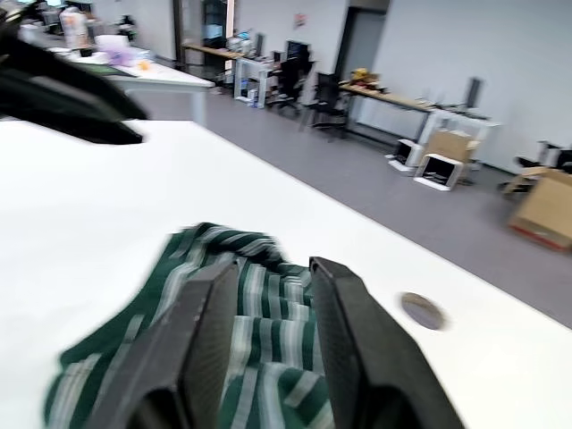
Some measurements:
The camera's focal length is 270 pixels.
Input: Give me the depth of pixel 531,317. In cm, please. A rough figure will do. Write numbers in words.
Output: thirty-two centimetres
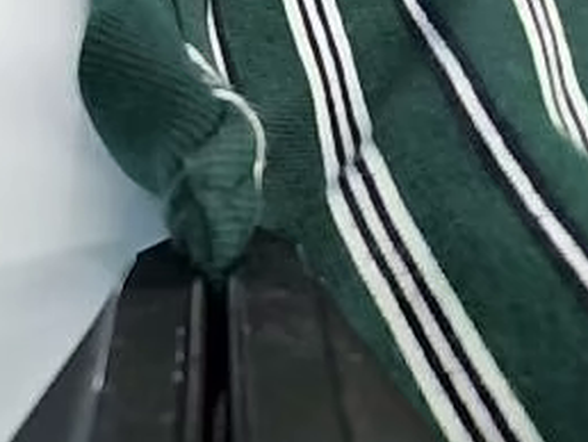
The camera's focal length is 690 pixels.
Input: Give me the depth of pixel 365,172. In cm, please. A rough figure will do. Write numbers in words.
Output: eleven centimetres
